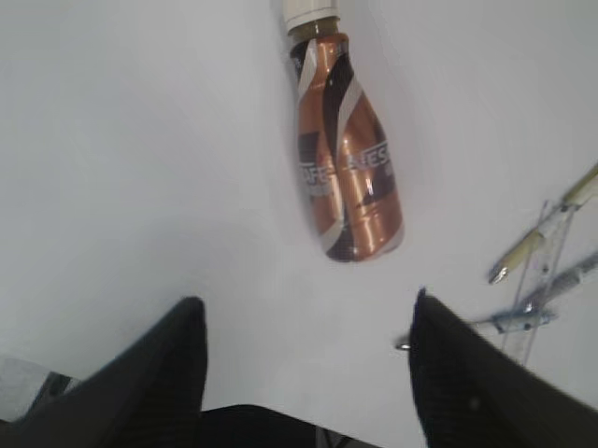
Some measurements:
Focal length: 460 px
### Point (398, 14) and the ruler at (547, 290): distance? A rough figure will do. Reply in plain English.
The distance is about 257 mm.

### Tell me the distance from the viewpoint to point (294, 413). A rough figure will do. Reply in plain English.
It's about 366 mm away.

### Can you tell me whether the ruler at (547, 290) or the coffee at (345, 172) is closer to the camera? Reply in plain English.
I'd say the coffee.

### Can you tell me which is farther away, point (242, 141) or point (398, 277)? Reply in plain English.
Point (398, 277) sits farther back.

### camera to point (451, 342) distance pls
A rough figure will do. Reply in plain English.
93 mm or so.

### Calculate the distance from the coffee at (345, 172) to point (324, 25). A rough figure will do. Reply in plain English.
Looks like 86 mm.

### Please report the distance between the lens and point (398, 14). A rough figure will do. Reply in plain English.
Roughly 316 mm.

